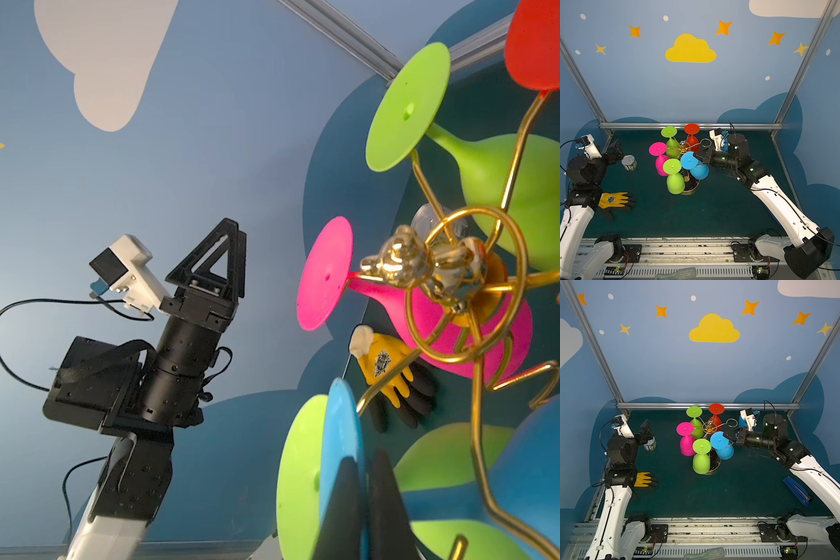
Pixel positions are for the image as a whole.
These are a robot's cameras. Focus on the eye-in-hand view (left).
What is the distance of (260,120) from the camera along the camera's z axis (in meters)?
0.695

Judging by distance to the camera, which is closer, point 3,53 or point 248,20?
point 3,53

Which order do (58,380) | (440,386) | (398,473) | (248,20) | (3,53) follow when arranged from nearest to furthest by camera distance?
(398,473)
(58,380)
(440,386)
(3,53)
(248,20)

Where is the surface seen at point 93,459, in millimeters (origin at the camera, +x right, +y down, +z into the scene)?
(-314, 295, 735)

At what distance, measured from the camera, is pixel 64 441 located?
720 millimetres

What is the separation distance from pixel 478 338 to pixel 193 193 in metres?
0.627

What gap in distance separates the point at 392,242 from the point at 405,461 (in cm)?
14.8

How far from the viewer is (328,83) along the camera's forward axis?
0.710 meters

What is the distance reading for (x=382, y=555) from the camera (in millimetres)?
62

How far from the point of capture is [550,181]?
0.651 feet

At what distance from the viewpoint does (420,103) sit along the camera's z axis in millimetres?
191

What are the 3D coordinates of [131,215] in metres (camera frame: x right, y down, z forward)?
(-0.241, -0.105, 0.677)

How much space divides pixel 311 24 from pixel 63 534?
3.212ft

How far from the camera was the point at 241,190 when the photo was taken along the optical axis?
71.0 cm

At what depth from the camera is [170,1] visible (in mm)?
630

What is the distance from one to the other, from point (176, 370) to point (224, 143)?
430mm

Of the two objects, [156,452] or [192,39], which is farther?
[192,39]
